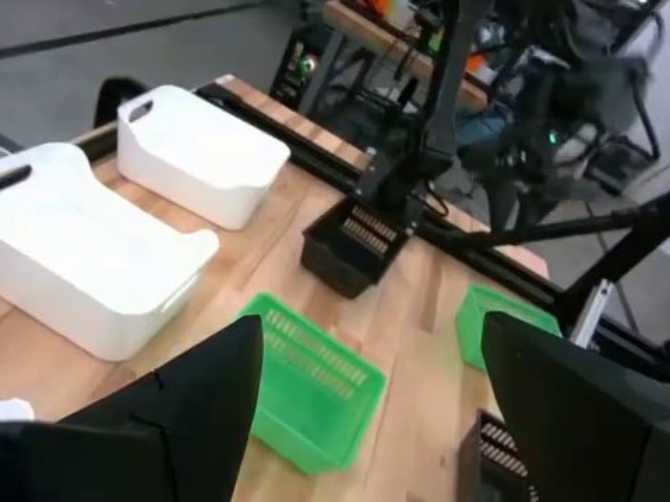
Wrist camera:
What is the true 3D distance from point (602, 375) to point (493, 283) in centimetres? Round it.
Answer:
76
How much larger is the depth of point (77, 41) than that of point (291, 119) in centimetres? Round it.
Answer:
154
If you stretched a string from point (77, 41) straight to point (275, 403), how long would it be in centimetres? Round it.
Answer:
275
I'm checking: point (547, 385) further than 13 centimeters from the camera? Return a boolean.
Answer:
False
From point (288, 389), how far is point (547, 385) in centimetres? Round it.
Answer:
39
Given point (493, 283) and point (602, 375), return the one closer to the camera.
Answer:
point (602, 375)
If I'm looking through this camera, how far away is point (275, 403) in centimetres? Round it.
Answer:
43
